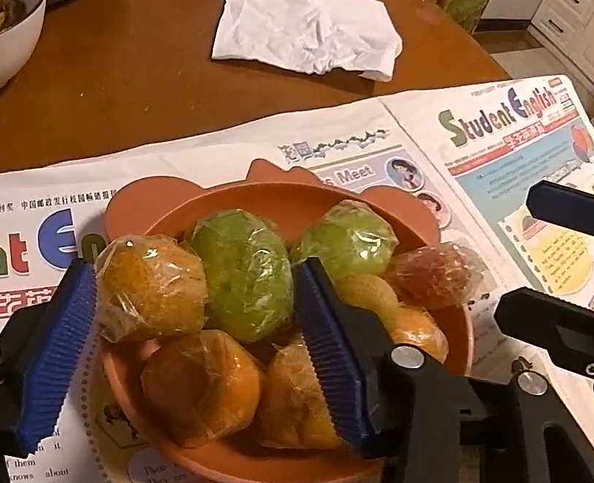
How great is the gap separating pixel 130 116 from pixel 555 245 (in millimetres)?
301

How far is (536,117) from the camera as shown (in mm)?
365

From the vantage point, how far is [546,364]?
0.233 m

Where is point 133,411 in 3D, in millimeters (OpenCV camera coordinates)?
(-50, 58, 135)

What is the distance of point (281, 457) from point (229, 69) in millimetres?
240

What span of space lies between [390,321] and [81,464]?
123mm

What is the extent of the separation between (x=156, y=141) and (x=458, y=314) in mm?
181

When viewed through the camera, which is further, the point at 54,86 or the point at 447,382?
the point at 54,86

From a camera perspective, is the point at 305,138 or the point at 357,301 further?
the point at 305,138

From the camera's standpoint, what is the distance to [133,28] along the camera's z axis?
282mm

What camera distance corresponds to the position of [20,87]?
22.4cm

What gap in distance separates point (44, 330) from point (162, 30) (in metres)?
0.276

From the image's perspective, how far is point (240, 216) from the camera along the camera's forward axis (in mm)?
174

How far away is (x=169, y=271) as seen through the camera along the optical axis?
0.134 metres

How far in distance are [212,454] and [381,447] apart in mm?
91

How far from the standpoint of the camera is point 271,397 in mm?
147

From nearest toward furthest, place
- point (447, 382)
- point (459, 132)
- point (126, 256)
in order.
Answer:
point (447, 382) → point (126, 256) → point (459, 132)

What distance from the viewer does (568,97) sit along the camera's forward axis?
0.400 metres

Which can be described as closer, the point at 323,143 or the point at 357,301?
the point at 357,301

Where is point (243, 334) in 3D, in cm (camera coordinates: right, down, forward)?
(-1.8, 3.3, 15.8)

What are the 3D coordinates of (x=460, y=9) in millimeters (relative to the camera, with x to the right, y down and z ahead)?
(905, -1123, 1993)

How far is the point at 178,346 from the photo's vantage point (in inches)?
5.53

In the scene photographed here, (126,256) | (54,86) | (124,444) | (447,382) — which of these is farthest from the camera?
(54,86)
